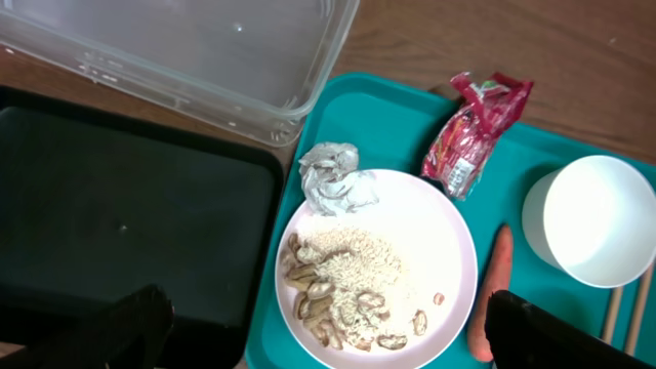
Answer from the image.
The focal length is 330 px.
How far forward until the jaws are level with the plate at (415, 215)?
=> 20.0cm
which way to nudge the arm for the plate, left or right
=> right
